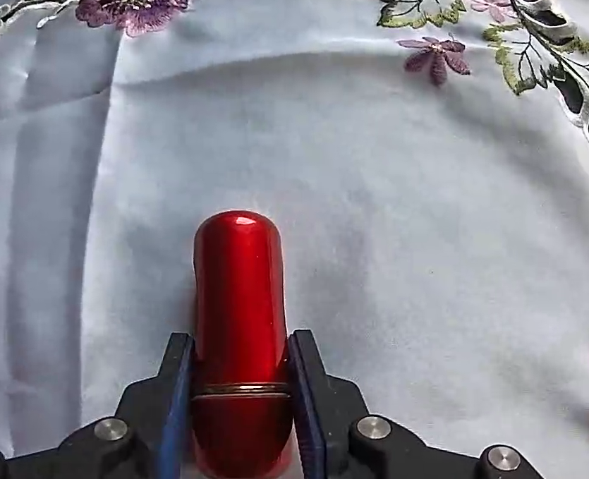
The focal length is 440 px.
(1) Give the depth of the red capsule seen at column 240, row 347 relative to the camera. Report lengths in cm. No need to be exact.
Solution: 10 cm.
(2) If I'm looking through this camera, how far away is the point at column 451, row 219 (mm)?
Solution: 136 mm.
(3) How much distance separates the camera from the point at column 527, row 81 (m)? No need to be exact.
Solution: 0.15 m.
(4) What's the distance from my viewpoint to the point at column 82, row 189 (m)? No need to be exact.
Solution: 0.14 m.
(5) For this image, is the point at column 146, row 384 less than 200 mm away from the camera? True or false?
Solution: True.
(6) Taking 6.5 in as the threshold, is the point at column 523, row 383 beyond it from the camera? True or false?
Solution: False.
